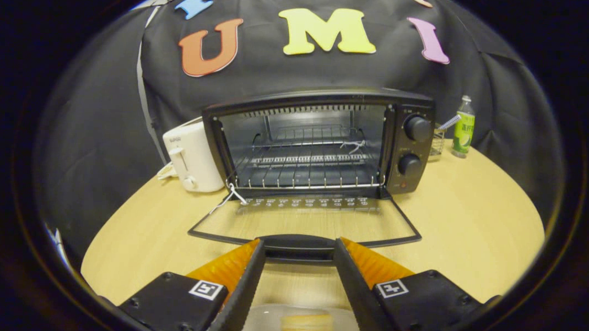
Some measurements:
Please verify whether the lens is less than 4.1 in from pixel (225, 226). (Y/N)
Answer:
N.
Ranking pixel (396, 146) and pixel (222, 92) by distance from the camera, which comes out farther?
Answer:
Pixel (222, 92) is the more distant one.
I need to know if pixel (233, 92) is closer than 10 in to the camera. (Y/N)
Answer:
N.
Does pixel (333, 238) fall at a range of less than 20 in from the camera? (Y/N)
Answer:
Y.
